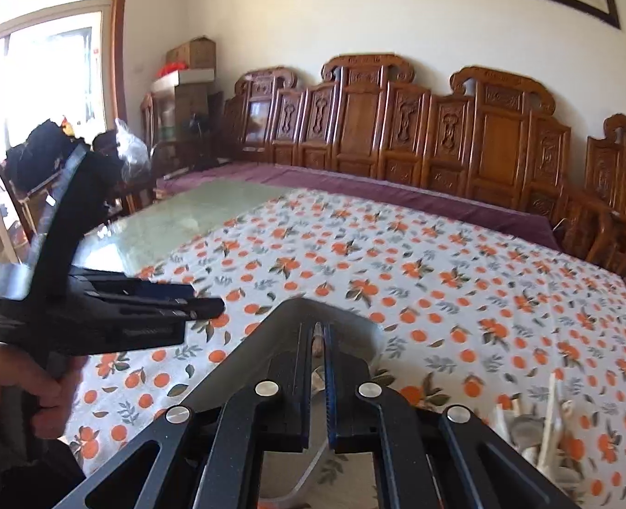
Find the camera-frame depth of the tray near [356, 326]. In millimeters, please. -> 302
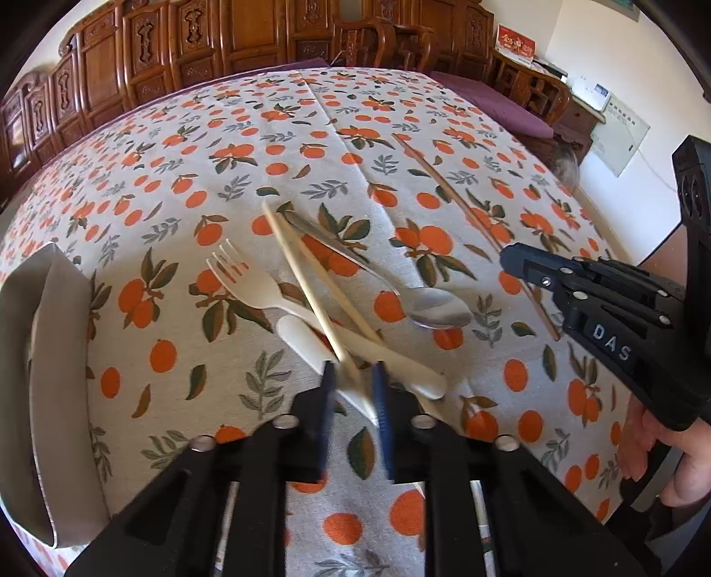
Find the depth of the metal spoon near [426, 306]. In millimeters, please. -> 160
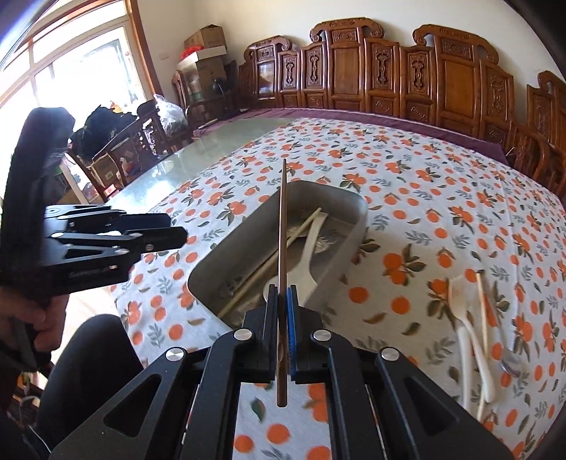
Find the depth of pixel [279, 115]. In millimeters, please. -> 1274
